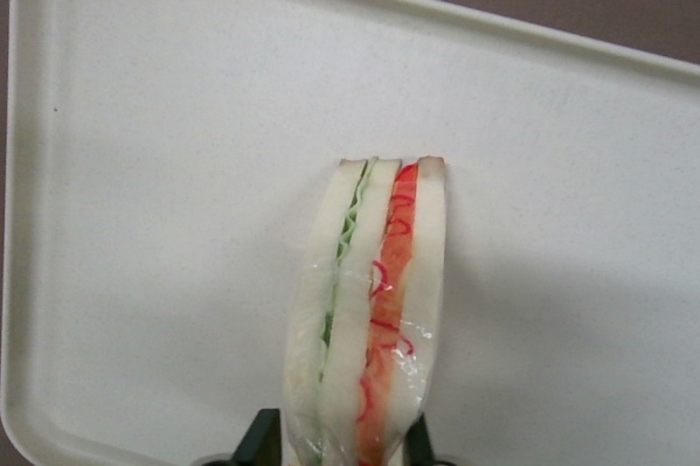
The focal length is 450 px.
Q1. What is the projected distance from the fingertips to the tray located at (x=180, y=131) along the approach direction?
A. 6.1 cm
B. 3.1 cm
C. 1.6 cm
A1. A

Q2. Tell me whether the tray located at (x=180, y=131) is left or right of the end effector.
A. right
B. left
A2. B

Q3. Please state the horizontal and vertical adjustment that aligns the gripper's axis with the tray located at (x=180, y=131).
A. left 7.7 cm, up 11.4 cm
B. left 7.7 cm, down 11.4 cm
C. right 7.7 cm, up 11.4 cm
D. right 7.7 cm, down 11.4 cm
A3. A

